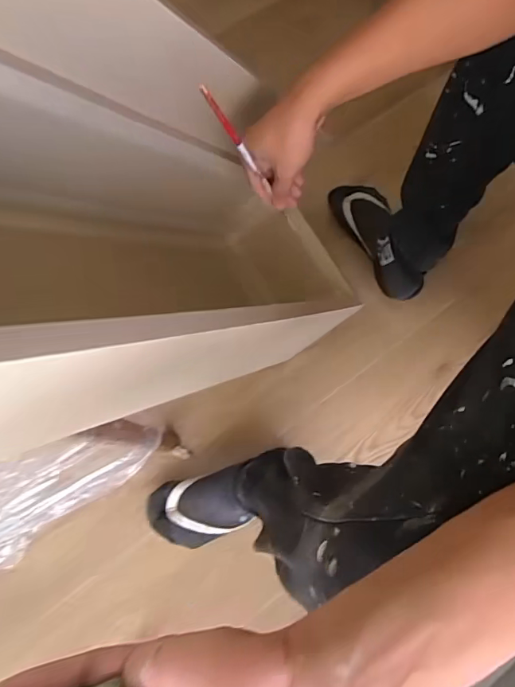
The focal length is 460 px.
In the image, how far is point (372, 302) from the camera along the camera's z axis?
828 mm

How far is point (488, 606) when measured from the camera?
8.30 inches

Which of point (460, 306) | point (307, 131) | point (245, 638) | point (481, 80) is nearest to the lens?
point (245, 638)

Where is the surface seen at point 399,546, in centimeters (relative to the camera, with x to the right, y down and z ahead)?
(9.0, 12.5, 26.8)

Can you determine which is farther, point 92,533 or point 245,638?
point 92,533

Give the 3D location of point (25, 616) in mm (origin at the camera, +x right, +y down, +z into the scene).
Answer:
(-347, 435, 810)

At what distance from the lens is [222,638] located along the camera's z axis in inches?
8.73

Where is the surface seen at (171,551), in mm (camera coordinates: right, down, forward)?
(-124, 342, 789)

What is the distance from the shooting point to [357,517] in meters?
0.30

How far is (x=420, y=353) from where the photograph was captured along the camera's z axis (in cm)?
79.1

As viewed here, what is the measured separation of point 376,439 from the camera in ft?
2.52

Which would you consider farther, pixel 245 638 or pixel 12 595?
pixel 12 595

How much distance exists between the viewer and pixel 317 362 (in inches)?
32.92

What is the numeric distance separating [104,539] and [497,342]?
2.354 ft

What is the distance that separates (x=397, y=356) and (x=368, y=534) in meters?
0.56

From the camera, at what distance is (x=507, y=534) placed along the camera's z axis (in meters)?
0.23

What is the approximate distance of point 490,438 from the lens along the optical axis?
31.0 cm

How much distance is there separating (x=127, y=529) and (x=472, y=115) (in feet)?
2.71

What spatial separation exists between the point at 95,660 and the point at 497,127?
66.0 centimetres

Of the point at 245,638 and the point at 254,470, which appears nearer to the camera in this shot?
the point at 245,638

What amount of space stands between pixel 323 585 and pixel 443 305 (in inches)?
24.76

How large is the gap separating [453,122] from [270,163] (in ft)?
0.98

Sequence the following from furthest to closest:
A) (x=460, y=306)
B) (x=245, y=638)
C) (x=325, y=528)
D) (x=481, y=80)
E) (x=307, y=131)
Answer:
(x=460, y=306), (x=481, y=80), (x=307, y=131), (x=325, y=528), (x=245, y=638)
